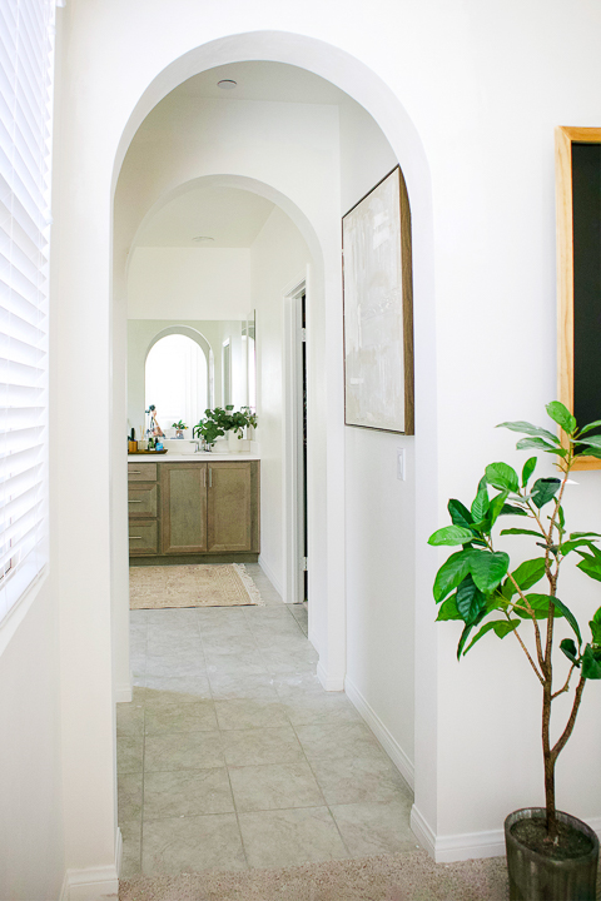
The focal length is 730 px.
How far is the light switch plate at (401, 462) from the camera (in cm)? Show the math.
Edges: (401, 448), (401, 480)
Physical size ≈ 10.9 cm
Apparent size = 480 - 448 = 32 px
Distance = focal length * physical size / apparent size = 730 * 10.9 / 32 = 248.7 cm
